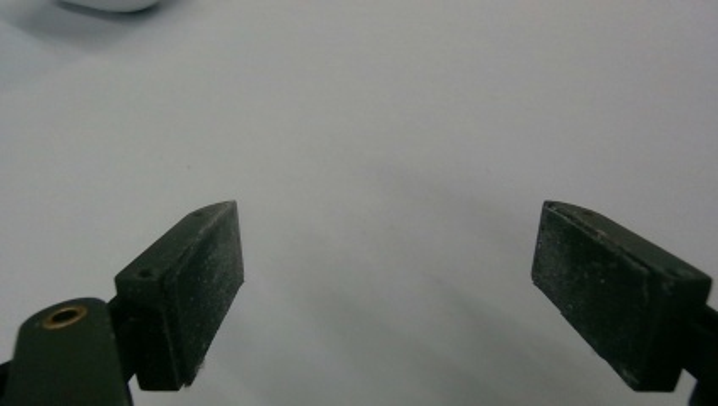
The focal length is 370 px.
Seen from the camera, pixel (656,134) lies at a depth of 15.7 cm.
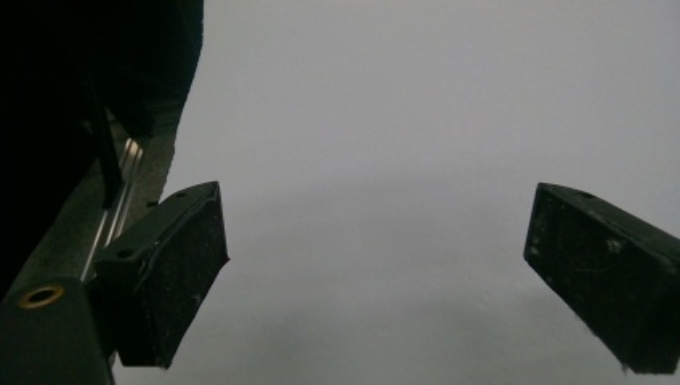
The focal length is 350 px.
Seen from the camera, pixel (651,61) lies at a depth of 19.2 cm.
